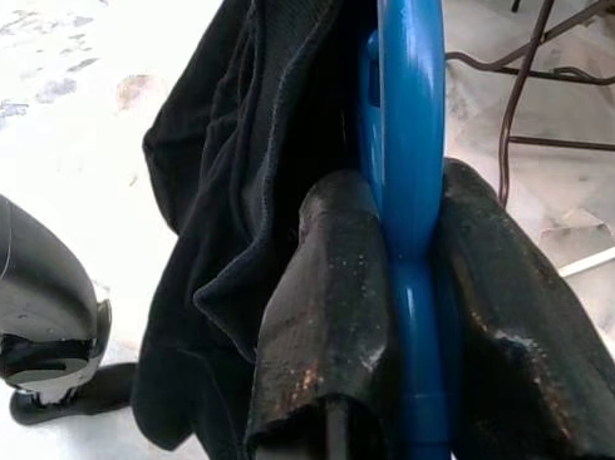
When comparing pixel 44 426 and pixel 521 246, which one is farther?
pixel 44 426

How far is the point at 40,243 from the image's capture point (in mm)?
372

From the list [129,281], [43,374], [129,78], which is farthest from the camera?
[129,78]

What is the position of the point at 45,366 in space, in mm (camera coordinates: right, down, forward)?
(-226, 118, 456)

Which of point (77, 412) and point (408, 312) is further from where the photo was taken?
point (77, 412)

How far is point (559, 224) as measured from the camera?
47.61 inches

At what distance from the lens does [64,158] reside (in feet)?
3.442

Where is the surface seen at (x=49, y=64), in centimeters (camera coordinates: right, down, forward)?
(-59.0, -38.1, 118.3)

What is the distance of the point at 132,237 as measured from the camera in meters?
0.978

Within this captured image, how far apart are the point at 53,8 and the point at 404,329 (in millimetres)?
1502

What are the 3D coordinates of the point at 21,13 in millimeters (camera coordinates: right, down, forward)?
(-696, -531, 1259)

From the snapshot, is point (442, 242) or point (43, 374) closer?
point (442, 242)

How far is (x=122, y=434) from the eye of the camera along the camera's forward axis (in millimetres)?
790

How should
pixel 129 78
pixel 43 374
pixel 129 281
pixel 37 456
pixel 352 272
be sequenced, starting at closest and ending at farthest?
1. pixel 352 272
2. pixel 43 374
3. pixel 37 456
4. pixel 129 281
5. pixel 129 78

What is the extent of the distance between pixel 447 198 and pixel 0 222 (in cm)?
34.3

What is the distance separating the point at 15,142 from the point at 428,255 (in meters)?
1.169

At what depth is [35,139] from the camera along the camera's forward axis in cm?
106.2

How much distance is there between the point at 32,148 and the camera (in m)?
1.049

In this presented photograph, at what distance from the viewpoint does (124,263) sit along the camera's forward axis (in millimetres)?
945

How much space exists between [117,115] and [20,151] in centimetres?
20.3

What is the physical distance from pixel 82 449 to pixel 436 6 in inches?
33.83

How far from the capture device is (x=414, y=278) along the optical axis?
0.067 m
